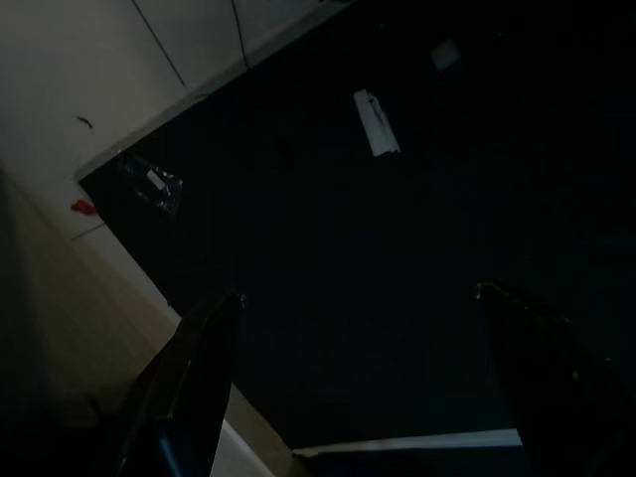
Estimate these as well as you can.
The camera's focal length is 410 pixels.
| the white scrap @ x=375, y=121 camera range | 0.572 m |
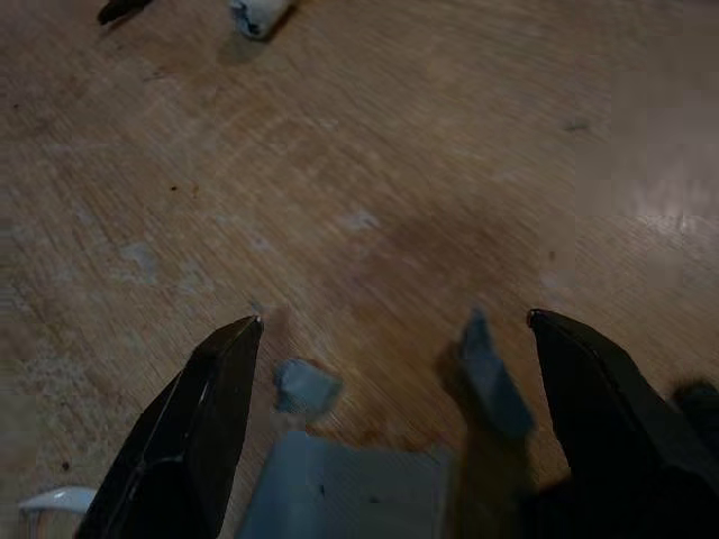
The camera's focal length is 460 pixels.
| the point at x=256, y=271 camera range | 0.159 m |
